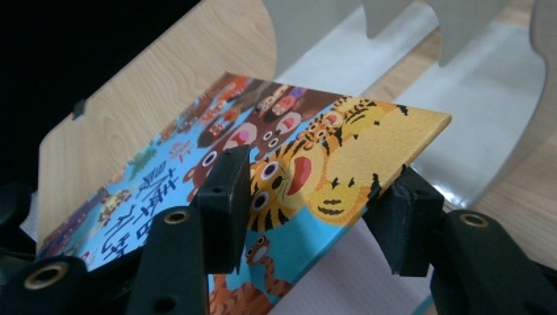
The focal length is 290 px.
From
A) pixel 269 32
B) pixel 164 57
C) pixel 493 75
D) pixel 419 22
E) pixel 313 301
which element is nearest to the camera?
pixel 313 301

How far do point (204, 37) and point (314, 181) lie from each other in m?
0.373

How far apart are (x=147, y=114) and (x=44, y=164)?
19.5 cm

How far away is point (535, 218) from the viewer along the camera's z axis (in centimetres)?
14.0

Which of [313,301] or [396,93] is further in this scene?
[396,93]

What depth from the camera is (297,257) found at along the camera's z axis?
80 millimetres

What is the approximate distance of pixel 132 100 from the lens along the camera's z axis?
1.297ft

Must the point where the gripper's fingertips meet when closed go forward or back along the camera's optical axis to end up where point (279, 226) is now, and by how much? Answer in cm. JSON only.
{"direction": "back", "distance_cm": 2.0}

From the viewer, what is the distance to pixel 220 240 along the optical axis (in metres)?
0.077

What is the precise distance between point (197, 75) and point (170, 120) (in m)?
0.068

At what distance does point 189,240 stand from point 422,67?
0.715ft

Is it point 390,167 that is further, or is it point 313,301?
point 313,301

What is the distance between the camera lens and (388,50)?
23.8cm

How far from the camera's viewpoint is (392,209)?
0.080 metres

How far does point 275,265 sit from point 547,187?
0.495 feet

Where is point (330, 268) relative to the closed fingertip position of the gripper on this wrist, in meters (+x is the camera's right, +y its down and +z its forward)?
(0.021, 0.057, 0.051)

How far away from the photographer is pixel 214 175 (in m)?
0.084

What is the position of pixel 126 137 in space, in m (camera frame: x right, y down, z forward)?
(-0.185, -0.024, 0.348)

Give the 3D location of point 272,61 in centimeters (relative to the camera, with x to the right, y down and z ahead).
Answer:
(-0.6, -10.1, 29.9)

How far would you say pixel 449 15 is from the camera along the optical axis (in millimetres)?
158

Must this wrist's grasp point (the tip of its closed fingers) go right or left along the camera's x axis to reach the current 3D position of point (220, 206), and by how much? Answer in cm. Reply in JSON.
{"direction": "left", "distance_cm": 2.4}

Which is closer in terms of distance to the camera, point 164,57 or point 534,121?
point 534,121

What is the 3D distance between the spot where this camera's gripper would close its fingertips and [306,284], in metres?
0.085

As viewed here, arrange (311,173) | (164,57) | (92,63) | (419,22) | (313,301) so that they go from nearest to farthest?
(311,173) → (313,301) → (419,22) → (164,57) → (92,63)

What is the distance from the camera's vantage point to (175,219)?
7.2cm

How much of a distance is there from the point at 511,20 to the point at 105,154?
0.415 m

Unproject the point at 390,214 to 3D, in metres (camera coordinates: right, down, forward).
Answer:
(0.032, 0.016, 0.081)
